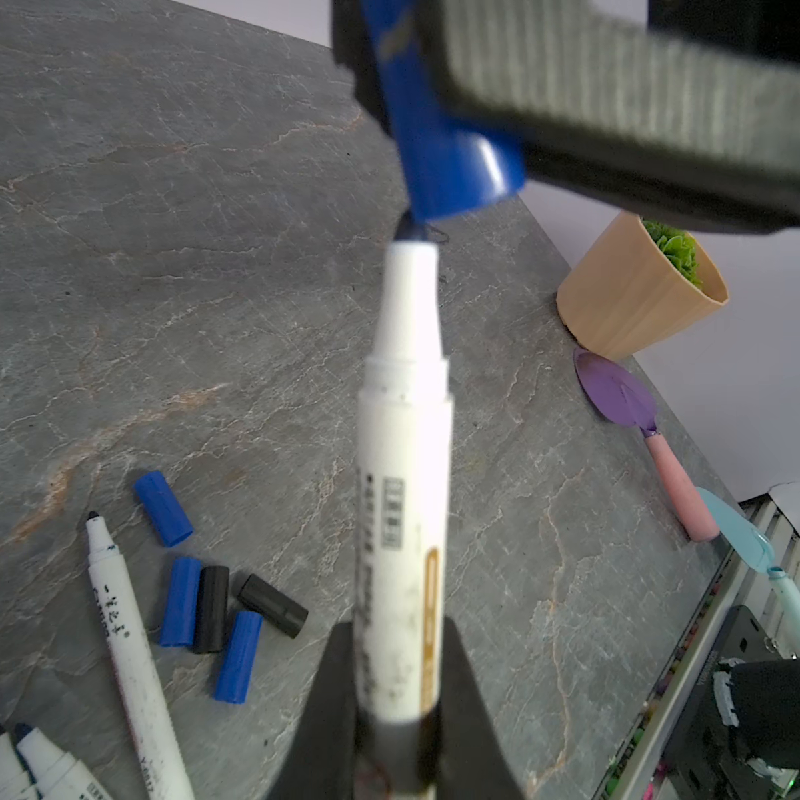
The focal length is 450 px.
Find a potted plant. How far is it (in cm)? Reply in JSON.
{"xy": [643, 285], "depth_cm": 43.0}
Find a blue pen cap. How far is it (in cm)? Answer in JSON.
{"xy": [185, 573], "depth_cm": 20.7}
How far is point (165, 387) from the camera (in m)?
0.255
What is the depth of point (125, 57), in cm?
37.2
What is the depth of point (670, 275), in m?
0.411
